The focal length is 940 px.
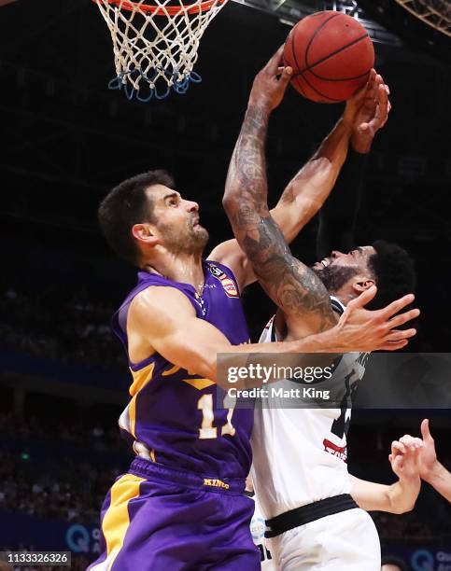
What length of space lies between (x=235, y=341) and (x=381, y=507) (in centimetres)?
119

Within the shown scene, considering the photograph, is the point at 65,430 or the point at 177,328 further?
the point at 65,430

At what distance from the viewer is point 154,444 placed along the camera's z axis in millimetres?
3273

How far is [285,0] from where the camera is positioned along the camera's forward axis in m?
13.9

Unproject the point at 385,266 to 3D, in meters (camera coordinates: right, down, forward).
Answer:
(0.66, -0.08, 3.91)

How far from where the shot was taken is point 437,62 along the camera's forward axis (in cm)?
1647

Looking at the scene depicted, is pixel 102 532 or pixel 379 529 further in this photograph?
pixel 379 529

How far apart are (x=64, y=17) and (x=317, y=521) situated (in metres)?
13.2

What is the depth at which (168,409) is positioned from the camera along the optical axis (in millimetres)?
3270

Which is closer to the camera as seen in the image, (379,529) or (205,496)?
(205,496)

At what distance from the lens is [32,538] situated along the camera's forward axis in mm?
14359

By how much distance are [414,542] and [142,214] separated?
556 inches

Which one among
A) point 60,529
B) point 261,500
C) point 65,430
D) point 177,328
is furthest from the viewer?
point 65,430

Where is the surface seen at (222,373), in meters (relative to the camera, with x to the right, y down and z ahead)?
(-0.01, 0.29, 3.04)

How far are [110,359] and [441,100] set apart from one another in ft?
26.1

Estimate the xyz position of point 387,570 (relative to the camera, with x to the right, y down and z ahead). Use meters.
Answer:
(1.05, 1.85, 6.11)

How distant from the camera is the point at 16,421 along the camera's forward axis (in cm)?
1769

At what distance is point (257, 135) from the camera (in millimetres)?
3678

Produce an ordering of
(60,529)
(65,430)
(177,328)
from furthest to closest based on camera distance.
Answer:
(65,430)
(60,529)
(177,328)

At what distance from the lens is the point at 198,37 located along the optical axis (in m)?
5.29

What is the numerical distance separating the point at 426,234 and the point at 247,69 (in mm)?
5521

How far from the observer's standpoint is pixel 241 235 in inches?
136

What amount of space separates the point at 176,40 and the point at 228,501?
301cm
